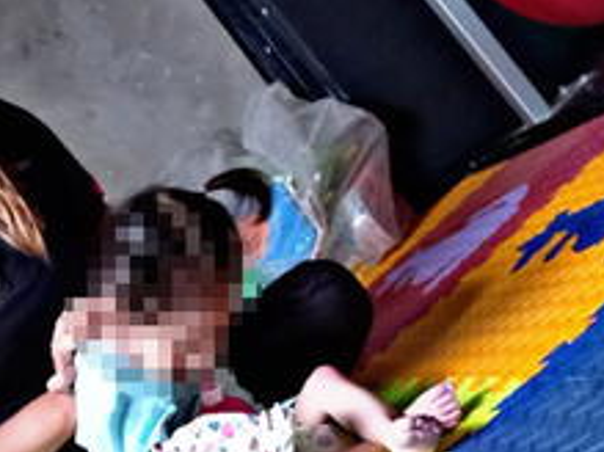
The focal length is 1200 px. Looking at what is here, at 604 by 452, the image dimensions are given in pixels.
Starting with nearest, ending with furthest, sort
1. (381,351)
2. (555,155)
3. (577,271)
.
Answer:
(577,271) < (381,351) < (555,155)

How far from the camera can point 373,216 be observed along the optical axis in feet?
9.28

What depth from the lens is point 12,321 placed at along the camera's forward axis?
5.26 ft

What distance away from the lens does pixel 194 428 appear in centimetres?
139

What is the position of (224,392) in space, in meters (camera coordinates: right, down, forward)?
(-0.10, 0.21, 1.51)

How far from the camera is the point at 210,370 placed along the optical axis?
148 cm

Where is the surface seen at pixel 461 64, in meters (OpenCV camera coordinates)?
(0.40, -0.40, 3.02)

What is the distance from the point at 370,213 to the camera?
9.27 feet

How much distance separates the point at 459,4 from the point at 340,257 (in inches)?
25.4

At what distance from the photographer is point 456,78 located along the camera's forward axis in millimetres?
3014

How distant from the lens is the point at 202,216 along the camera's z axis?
1.49 meters

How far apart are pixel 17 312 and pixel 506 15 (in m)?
1.77

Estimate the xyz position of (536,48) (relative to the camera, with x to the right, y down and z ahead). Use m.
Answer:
(0.58, -0.44, 3.02)

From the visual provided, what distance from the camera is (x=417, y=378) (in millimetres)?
1613

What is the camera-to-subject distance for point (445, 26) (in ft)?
9.82

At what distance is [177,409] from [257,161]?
56.0 inches

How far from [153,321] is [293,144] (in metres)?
1.42

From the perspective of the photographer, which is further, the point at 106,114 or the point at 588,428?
the point at 106,114

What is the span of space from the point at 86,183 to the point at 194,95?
1441mm

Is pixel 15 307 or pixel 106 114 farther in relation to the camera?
pixel 106 114

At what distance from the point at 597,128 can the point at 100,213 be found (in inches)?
40.7

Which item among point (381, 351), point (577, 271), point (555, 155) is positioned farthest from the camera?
point (555, 155)

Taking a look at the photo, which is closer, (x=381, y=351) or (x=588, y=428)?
(x=588, y=428)
